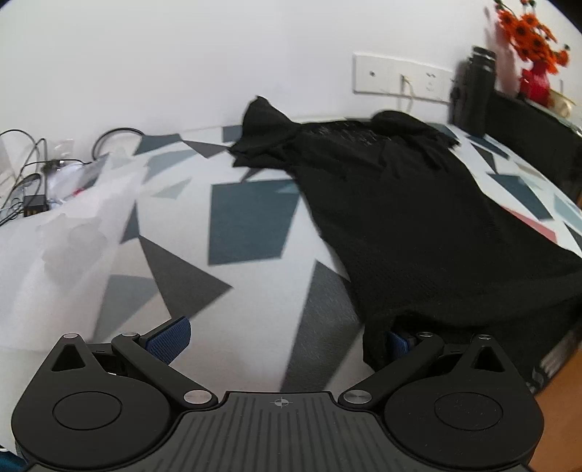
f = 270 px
The real-world distance between the spot at pixel (336, 328) and the spot at pixel (343, 82) is approximately 55.2 cm.
Out of the spot at pixel (336, 328) and the spot at pixel (403, 245), closest to the camera is the spot at pixel (336, 328).
The z-distance from the camera to the spot at pixel (140, 142) is 50.6 cm.
In terms of distance to the camera, between the spot at pixel (271, 162) and the spot at pixel (343, 82) the larger belongs to the spot at pixel (343, 82).
Of the spot at pixel (400, 407) and the spot at pixel (70, 277), the one farther from the camera is the spot at pixel (70, 277).
